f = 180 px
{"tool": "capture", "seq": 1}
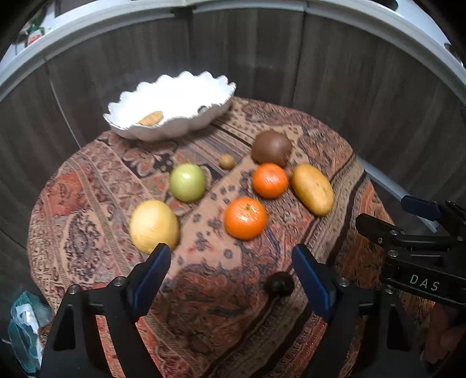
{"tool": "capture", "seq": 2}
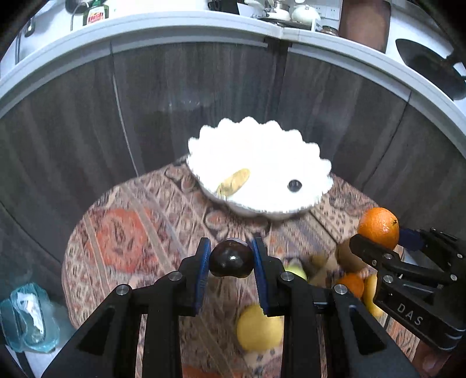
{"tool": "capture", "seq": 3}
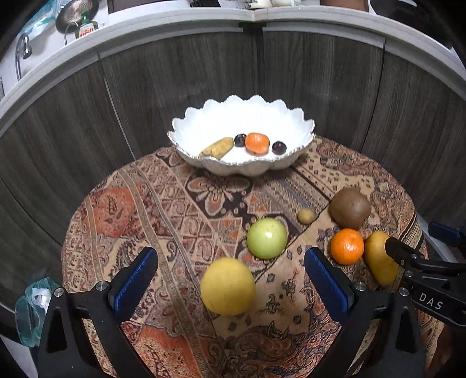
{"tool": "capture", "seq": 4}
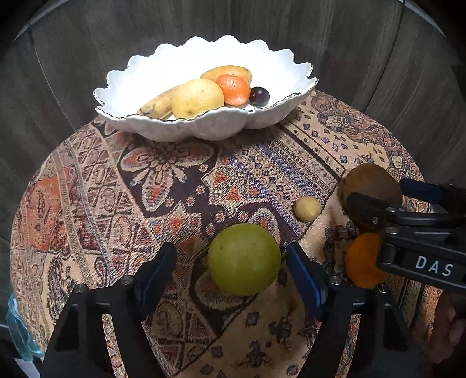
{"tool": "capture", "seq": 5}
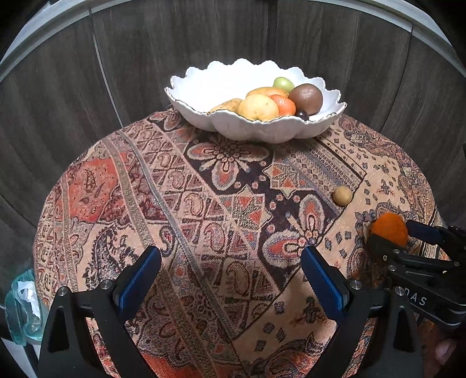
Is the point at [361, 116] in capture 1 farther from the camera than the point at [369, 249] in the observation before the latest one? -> Yes
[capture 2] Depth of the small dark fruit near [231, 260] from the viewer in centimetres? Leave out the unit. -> 10.6
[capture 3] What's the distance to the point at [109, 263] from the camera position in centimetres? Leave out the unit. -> 20.4
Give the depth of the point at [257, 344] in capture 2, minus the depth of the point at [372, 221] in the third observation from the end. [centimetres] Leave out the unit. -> -7.6
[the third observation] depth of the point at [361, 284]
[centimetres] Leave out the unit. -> 6.1
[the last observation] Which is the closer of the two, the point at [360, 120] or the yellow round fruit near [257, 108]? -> yellow round fruit near [257, 108]
